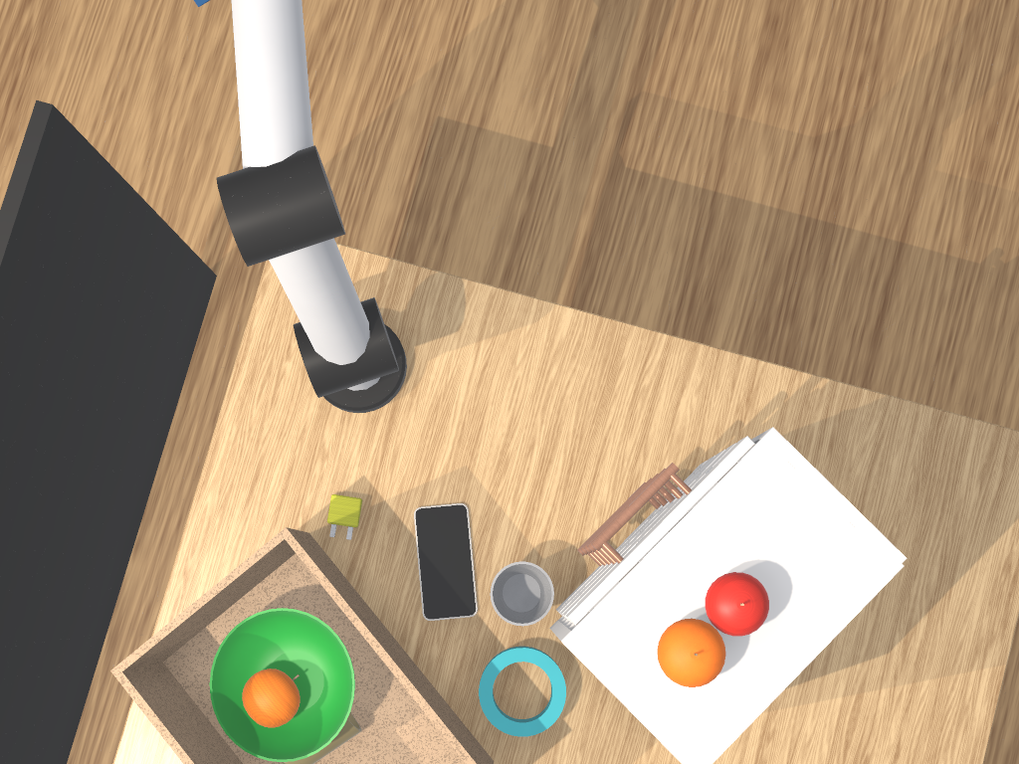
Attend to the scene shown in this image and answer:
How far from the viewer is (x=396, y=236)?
2.838m

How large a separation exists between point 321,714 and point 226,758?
0.130 meters

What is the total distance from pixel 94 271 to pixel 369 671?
65.3 centimetres

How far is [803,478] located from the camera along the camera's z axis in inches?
64.33

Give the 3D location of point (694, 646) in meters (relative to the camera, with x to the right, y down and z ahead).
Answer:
(0.182, 0.260, 1.551)

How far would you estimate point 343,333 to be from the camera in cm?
180.8

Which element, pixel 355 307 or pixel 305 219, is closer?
pixel 305 219

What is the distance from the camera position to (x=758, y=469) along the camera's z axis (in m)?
1.635

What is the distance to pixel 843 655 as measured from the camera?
2048mm

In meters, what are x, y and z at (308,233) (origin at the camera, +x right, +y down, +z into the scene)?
(-0.199, -0.148, 1.567)

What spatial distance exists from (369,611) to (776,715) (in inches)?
21.35

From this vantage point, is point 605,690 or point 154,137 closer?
point 605,690

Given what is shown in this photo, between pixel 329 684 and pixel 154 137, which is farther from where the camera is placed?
pixel 154 137

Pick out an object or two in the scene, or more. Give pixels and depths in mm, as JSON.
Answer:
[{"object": "bowl", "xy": [293, 656], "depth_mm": 1993}, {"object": "cup", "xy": [521, 593], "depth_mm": 2054}]

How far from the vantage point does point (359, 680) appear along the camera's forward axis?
2.041 meters

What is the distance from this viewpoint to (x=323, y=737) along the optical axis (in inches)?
76.58

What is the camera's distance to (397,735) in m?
2.032

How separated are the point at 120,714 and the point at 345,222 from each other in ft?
3.116
